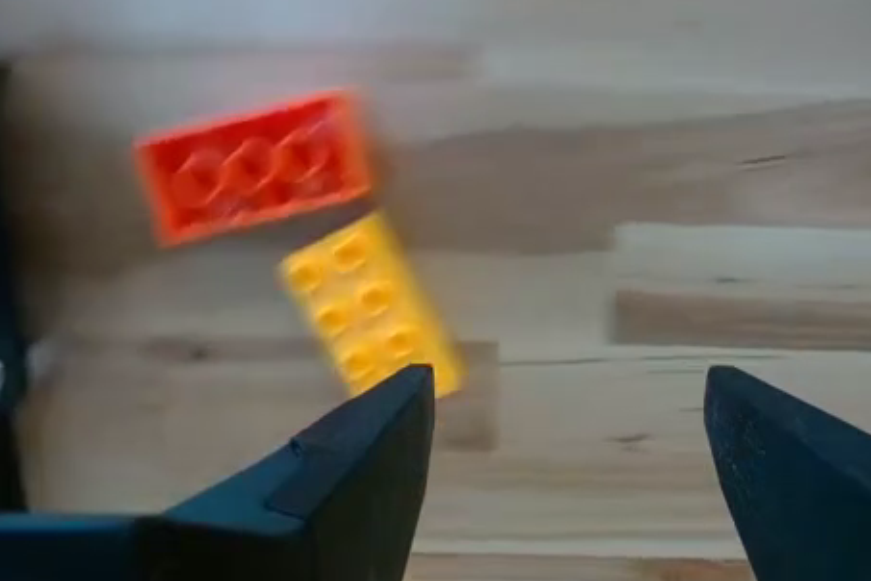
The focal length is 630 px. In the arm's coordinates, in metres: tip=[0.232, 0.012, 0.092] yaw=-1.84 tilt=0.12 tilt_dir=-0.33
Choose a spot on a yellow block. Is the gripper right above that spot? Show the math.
Yellow block: pixel (370, 303)
Spot straight below the gripper: (551, 272)
Offset right in the picture ~ -0.059 m
Offset up in the picture ~ -0.006 m
Picture right, in the arm's axes = (cos(yaw), sin(yaw)) = (cos(-1.84), sin(-1.84)) = (-0.266, -0.964)
Picture up, in the arm's axes = (-sin(yaw), cos(yaw)) = (0.964, -0.266)
Move = offset right * picture right + offset up * picture up = -0.059 * (-0.266, -0.964) + (-0.006) * (0.964, -0.266) = (0.010, 0.058) m
New position = tip + move = (0.232, 0.012) + (0.010, 0.058) = (0.242, 0.070) m
Distance to move = sqrt(0.010**2 + 0.058**2) = 0.059 m
Lined up (within 0.02 m)? 0.059 >= 0.02, so no
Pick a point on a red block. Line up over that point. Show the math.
Red block: pixel (254, 166)
Spot straight below the gripper: (551, 272)
Offset right in the picture ~ -0.091 m
Offset up in the picture ~ 0.038 m
Picture right, in the arm's axes = (cos(yaw), sin(yaw)) = (cos(-1.84), sin(-1.84)) = (-0.266, -0.964)
Picture up, in the arm's axes = (-sin(yaw), cos(yaw)) = (0.964, -0.266)
Move = offset right * picture right + offset up * picture up = -0.091 * (-0.266, -0.964) + 0.038 * (0.964, -0.266) = (0.061, 0.078) m
New position = tip + move = (0.232, 0.012) + (0.061, 0.078) = (0.293, 0.090) m
Distance to move = sqrt(0.061**2 + 0.078**2) = 0.099 m
Already lined up (within 0.02 m)? 0.099 >= 0.02, so no
